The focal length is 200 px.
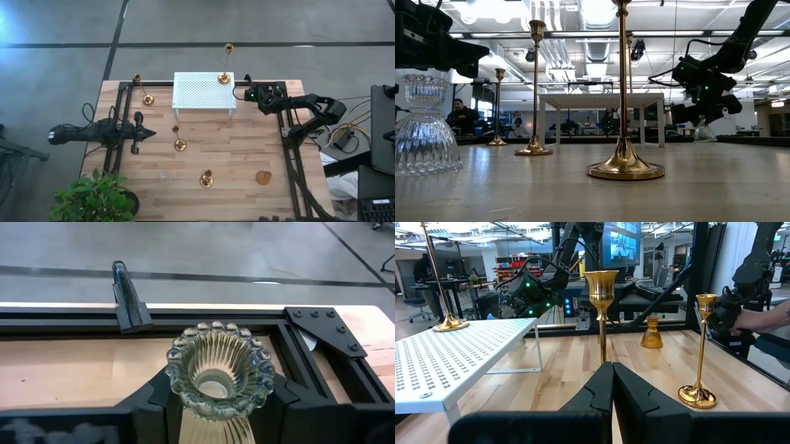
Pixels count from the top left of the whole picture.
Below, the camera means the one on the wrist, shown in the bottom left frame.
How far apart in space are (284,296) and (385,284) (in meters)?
1.26

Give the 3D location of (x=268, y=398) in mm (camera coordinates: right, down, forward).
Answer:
(25, 23, 69)

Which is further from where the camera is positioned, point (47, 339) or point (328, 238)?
point (328, 238)

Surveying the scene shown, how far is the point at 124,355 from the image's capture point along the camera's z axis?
0.17 meters

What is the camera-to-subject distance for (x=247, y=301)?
4.917 feet

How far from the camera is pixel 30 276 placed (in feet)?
4.23

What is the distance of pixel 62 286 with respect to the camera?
1.28 m

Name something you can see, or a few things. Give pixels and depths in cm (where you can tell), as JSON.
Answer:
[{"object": "corner bracket", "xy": [321, 327], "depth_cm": 18.9}, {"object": "clear glass candle stick holder", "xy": [217, 375]}, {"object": "black post", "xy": [126, 295], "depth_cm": 16.1}, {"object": "black frame rail", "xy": [184, 320], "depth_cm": 17.6}]

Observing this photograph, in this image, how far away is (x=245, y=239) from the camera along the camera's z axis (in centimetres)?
205.3

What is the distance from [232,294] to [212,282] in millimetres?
188

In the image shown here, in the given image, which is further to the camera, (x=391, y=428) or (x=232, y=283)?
(x=232, y=283)

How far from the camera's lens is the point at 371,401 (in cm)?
15.6

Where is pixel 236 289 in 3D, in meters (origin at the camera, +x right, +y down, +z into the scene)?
(0.308, -0.339, 1.557)

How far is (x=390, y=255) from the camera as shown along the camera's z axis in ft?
7.83

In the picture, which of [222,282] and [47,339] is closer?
[47,339]

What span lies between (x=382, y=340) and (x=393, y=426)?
25.2 centimetres

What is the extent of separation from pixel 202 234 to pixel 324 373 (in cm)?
205.5

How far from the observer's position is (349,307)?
24.8 centimetres
